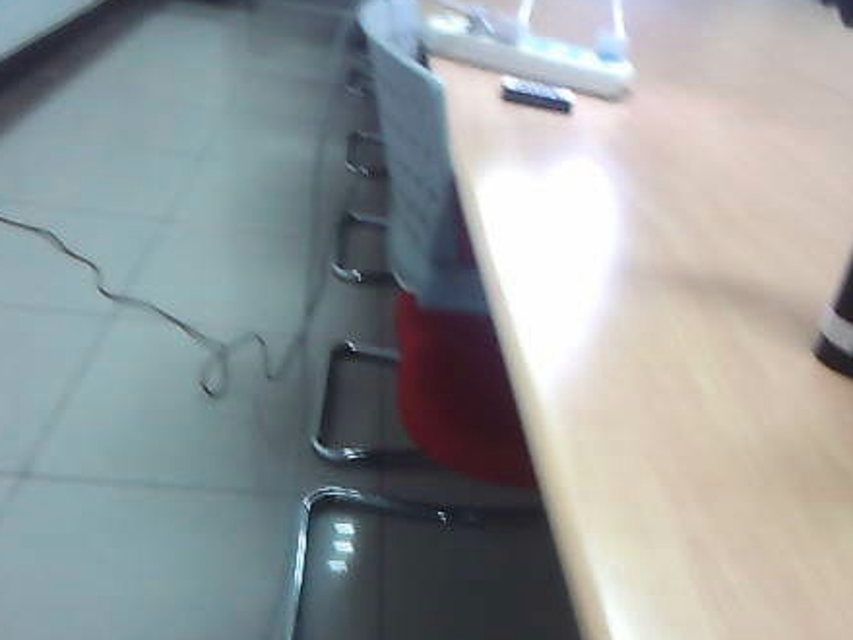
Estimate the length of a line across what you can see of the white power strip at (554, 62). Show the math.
Physical span ≈ 28.1 cm
Endpoints: (424, 29), (631, 82)
Span in pixels = √((631 - 424)² + (82 - 29)²) = 214 px
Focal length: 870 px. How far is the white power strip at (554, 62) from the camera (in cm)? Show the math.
Distance from the camera = focal length × physical span / span in pixels = 870 × 28.1 / 214 = 114.2 cm
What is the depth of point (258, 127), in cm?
334.7
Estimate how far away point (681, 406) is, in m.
0.459
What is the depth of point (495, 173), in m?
0.774
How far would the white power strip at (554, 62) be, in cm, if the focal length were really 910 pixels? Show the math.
Distance from the camera = focal length × physical span / span in pixels = 910 × 28.1 / 214 = 119.5 cm
